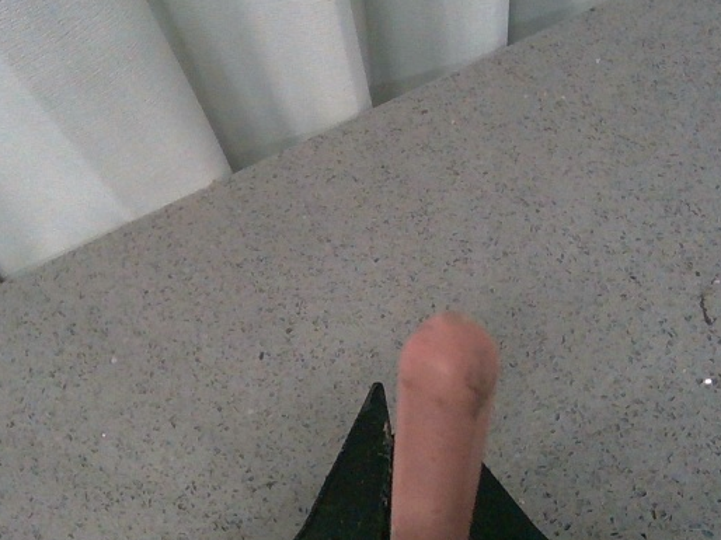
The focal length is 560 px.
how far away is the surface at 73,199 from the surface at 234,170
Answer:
about 108 mm
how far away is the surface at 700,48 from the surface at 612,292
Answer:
about 190 mm
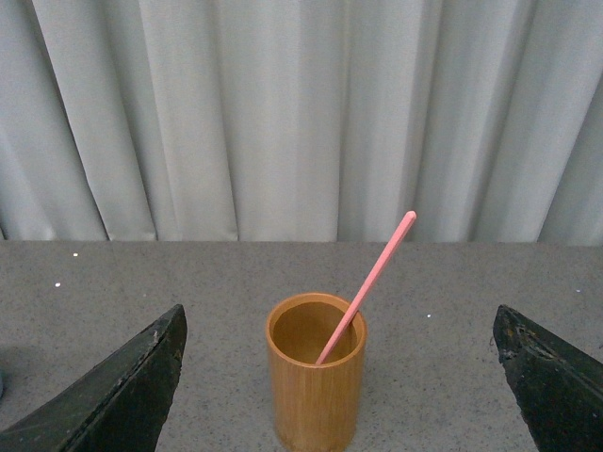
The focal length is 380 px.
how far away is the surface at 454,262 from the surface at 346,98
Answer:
about 301 mm
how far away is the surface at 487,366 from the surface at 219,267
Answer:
about 380 mm
